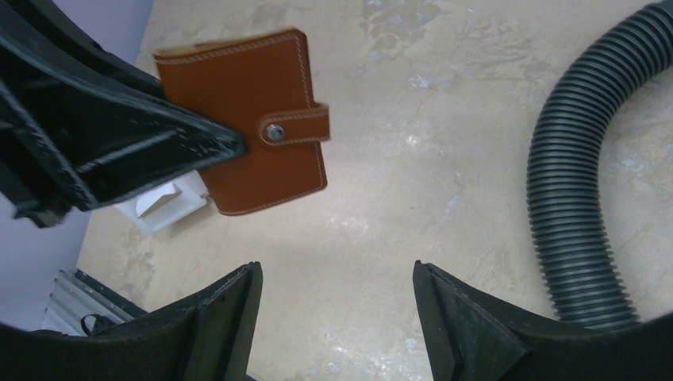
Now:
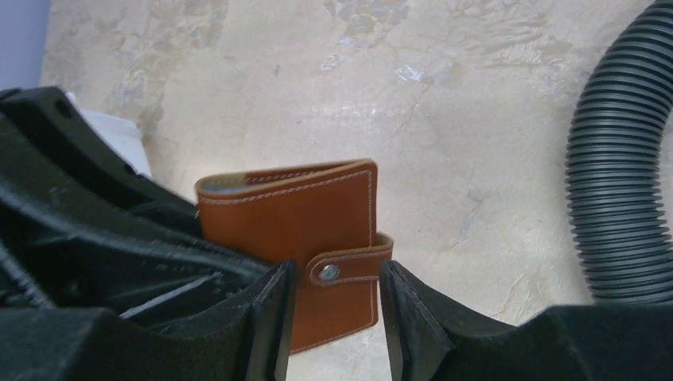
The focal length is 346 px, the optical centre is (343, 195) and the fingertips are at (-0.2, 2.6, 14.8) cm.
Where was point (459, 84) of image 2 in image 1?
[457, 92]
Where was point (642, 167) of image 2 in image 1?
[586, 156]
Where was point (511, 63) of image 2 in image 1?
[500, 77]
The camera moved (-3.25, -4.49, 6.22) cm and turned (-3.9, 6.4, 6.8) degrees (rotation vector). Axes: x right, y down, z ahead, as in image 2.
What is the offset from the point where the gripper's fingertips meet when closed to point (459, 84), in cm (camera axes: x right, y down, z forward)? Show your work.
Same point in image 1: (457, 92)
Lens distortion: small
Without the rotation = (457, 92) rotated by (3.9, -6.4, -6.8) degrees = (404, 59)
Disparity in x = 404 - 459 = -55 px
Pixels from centre = 404 - 343 = 61 px
Depth = (focal length · move right - pixels from centre · move ahead) / disparity = (346 · (-3.25) - 61 · 6.22) / (-55) = (-1124.5 - 379.42) / (-55) = -1503.92 / (-55) = 27.3 cm
Right of the camera ≈ 9.3 cm
Down from the camera ≈ -8.8 cm
From the fingertips = (right, down, depth) - fingertips = (9.3, -8.8, 27.3) - (-0.2, 2.6, 14.8) = (9.5, -11.4, 12.5) cm
Between the fingers? no
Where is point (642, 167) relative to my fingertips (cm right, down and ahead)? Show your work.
Same point in image 1: (586, 156)
Lens distortion: small
Without the rotation = (586, 156) rotated by (3.9, -6.4, -6.8) degrees = (528, 111)
Disparity in x = 528 - 642 = -114 px
Pixels from centre = 528 - 343 = 185 px
Depth = (focal length · move right - pixels from centre · move ahead) / disparity = (346 · (-3.25) - 185 · 6.22) / (-114) = (-1124.5 - 1150.7) / (-114) = -2275.2 / (-114) = 20.0 cm
Right of the camera ≈ 17.6 cm
Down from the camera ≈ -1.6 cm
From the fingertips = (right, down, depth) - fingertips = (17.6, -1.6, 20.0) - (-0.2, 2.6, 14.8) = (17.8, -4.2, 5.2) cm
Between the fingers? no
